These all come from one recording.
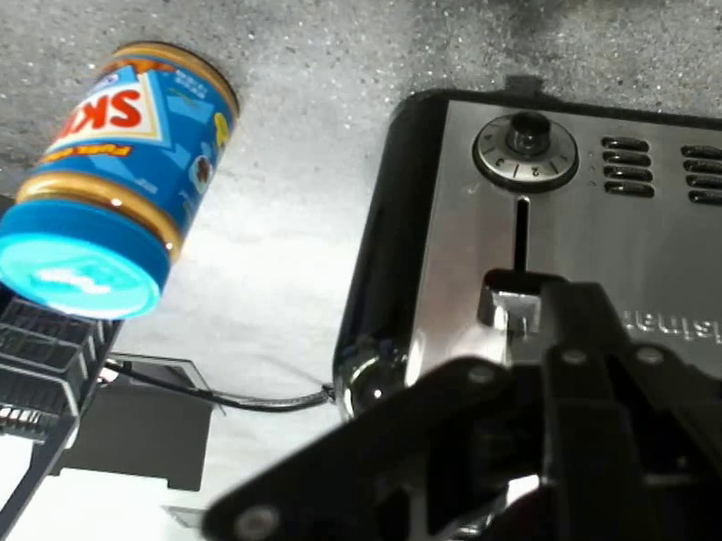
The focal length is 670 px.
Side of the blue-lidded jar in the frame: left.
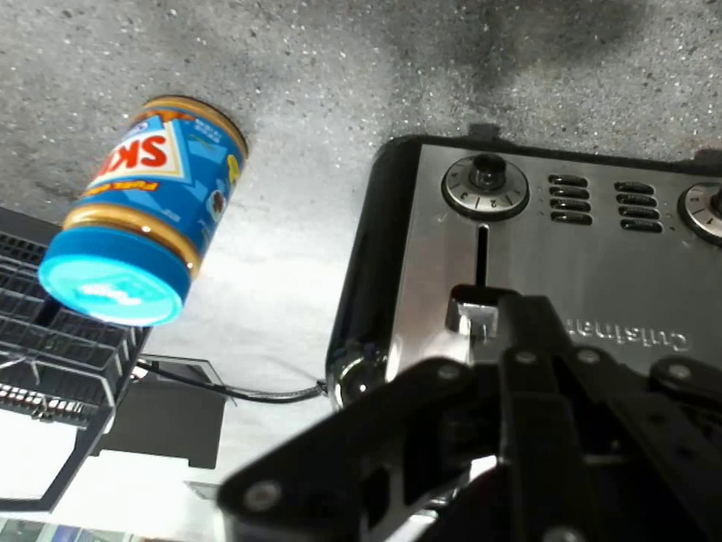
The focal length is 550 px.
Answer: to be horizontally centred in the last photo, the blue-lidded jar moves right.
